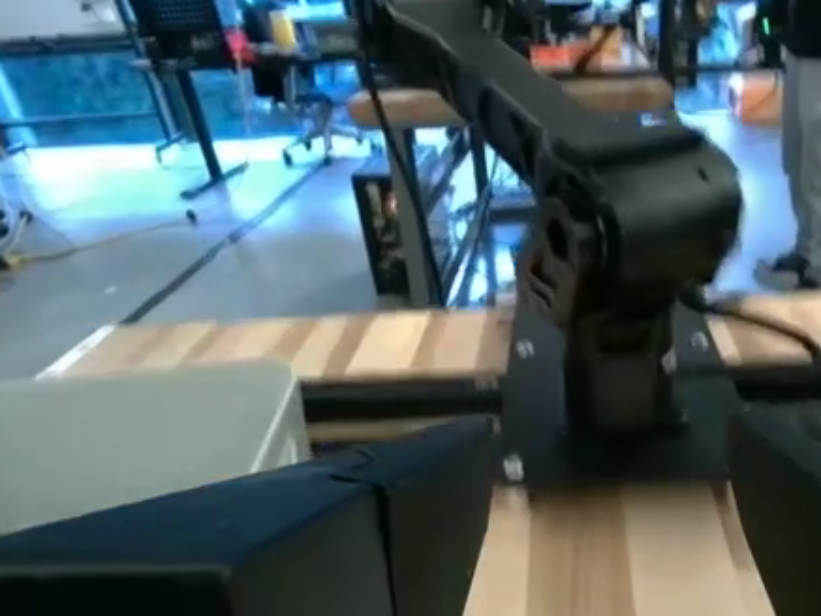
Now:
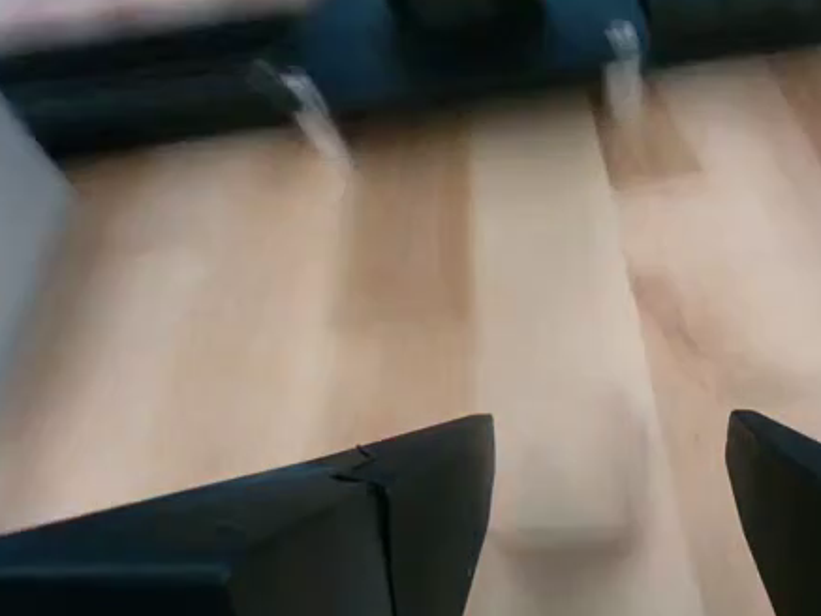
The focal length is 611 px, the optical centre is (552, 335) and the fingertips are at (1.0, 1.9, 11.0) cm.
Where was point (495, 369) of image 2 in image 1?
out of view
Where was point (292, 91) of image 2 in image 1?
[502, 468]
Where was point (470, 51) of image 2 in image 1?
[629, 450]
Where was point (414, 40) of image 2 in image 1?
[588, 440]
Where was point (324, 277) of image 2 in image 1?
out of view
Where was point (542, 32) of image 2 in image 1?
[678, 437]
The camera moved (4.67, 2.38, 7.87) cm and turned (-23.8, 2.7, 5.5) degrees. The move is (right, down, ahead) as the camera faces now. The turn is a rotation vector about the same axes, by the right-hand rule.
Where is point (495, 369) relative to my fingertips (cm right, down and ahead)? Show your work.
Match in image 1: out of view, so can't triangulate
Estimated depth ≈ 14.5 cm
Right of the camera = (x − centre x) × depth ÷ focal length = (495 − 552) × 14.5 ÷ 611 = -1.4 cm
Down from the camera = (y − centre y) × depth ÷ focal length = (369 − 335) × 14.5 ÷ 611 = 0.8 cm
From the fingertips = (right, down, depth) − fingertips = (-1.4, 0.8, 14.5) − (1.0, 1.9, 11.0) = (-2.4, -1.1, 3.5) cm
Between the fingers? no
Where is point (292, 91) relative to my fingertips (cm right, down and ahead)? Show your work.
Match in image 1: (502, 468)
Lens distortion: small
Corrected for the turn = (502, 468) rotated by (23.8, -2.7, -5.5) degrees = (473, 216)
Parallax in x = 473 − 292 = 181 px
Pixels from centre = 473 − 552 = -79 px
Depth = (focal length × move right − pixels from centre × move ahead) ÷ parallax = (611 × 4.67 − (-79) × 7.87) ÷ 181 = (2853.37 − (-621.73)) ÷ 181 = 3475.1 ÷ 181 = 19.2 cm
Right of the camera ≈ -8.3 cm
Down from the camera ≈ -7.8 cm
From the fingertips = (right, down, depth) − fingertips = (-8.3, -7.8, 19.2) − (1.0, 1.9, 11.0) = (-9.3, -9.7, 8.2) cm
Between the fingers? no
